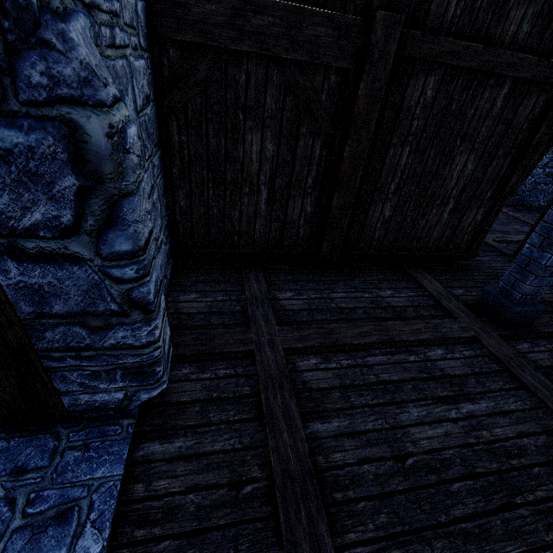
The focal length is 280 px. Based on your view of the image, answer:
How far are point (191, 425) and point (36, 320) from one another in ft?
4.60

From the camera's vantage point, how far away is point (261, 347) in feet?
10.1

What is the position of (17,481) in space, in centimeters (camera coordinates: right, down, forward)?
(-173, 137, 185)

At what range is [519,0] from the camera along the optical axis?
3.21 meters

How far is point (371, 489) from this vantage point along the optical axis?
2.09 meters

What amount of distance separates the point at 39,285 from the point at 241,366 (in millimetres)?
1875

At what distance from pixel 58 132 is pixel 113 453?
7.00 feet

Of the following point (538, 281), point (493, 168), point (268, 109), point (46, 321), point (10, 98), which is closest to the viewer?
point (10, 98)

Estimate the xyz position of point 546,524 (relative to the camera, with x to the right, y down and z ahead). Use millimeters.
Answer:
(1984, 1825, 2031)

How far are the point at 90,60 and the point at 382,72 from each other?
10.8 feet

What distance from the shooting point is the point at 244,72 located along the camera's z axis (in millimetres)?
3113

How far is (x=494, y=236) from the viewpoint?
7.05 meters

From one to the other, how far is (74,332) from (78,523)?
1184 millimetres

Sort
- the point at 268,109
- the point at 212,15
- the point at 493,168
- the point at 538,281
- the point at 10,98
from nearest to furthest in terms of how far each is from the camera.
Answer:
the point at 10,98, the point at 212,15, the point at 268,109, the point at 538,281, the point at 493,168

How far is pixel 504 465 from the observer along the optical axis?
2.35 metres

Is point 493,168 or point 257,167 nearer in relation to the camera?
point 257,167

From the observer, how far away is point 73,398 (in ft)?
6.73

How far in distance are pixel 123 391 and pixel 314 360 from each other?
72.7 inches

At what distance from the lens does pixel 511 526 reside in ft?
6.55

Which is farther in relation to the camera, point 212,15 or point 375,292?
point 375,292

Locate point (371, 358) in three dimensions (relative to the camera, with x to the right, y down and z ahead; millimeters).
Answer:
(1089, 940, 3182)

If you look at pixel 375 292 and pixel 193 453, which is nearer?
pixel 193 453

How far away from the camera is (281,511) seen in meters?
1.89
